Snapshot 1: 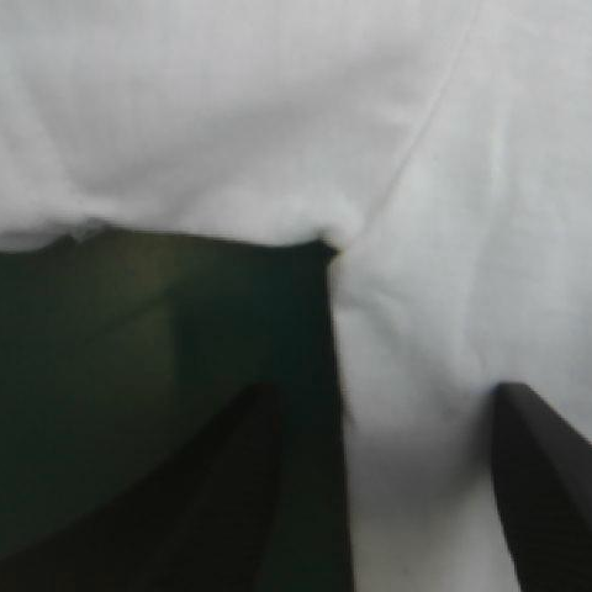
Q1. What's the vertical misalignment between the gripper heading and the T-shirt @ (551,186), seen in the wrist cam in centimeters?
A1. 4.6 cm up

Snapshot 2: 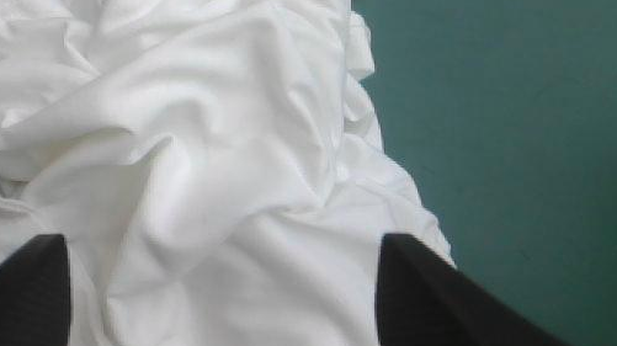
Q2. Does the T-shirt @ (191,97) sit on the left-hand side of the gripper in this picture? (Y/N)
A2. Y

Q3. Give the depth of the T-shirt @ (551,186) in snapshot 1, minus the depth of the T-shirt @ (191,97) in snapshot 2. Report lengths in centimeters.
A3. -11.1 cm

